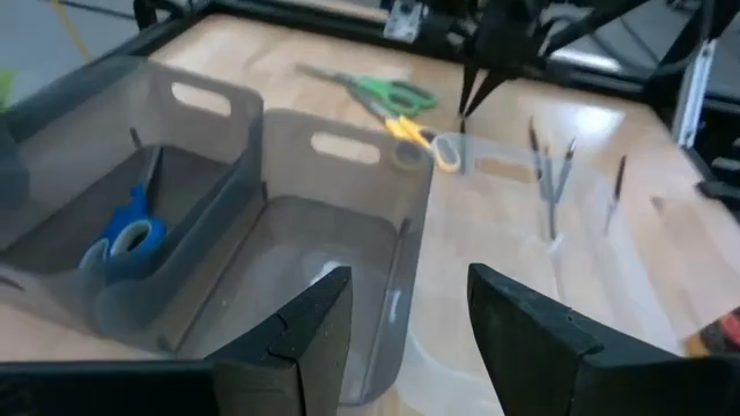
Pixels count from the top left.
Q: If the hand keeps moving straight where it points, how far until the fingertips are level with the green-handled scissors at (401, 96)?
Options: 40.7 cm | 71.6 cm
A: 40.7 cm
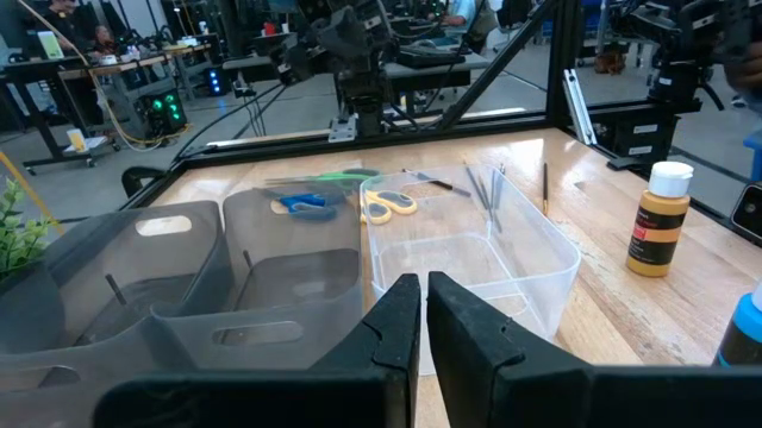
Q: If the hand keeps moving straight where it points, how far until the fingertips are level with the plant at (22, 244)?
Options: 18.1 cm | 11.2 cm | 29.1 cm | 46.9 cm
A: 18.1 cm
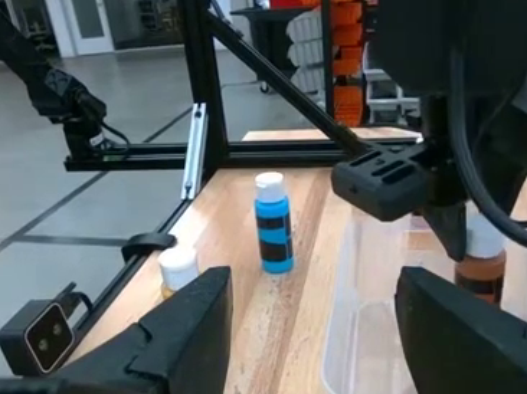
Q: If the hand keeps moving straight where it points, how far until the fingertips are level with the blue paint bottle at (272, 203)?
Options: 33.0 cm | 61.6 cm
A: 33.0 cm
